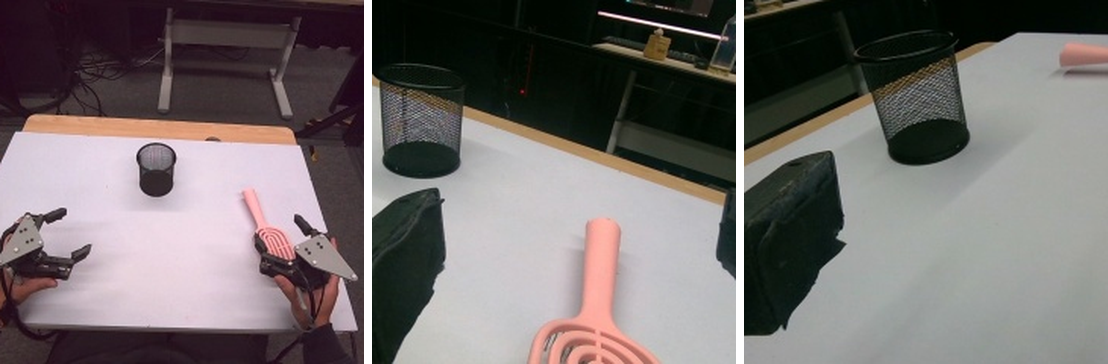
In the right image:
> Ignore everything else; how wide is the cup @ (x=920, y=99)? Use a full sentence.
To fit around the cup @ (x=920, y=99), the fingers should spread 0.076 meters.
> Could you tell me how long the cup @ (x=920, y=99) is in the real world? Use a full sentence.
Judging from the image, the cup @ (x=920, y=99) is about 0.127 meters long.
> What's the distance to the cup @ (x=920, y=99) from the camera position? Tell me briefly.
The camera depth at the cup @ (x=920, y=99) is 0.283 meters.
